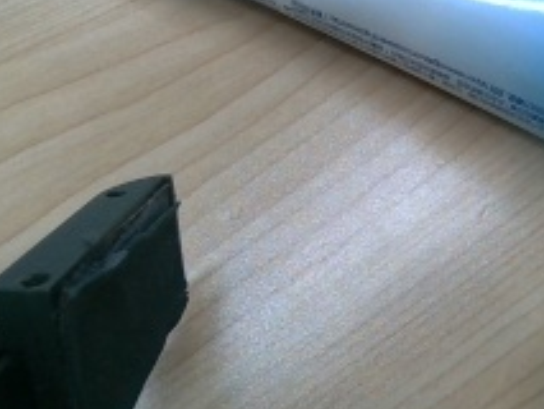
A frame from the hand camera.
(1) Give me the difference in range between pixel (501, 382) and pixel (103, 300), the first being farther. Give it in inches. Leave out the unit.
Solution: 1.2
(2) Range to pixel (353, 377) (inches)? Leave out the unit.
Solution: 4.3
(3) Seen from the camera, which is farther off, pixel (62, 67) or pixel (512, 305)?
Solution: pixel (62, 67)
(4) How far does pixel (438, 172) lie from the point of view of this shot (inches)? Leave out the unit.
Solution: 5.0
(5) Looking at this photo, what's the depth of pixel (369, 116) (inches)? Leave out the unit.
Solution: 5.3
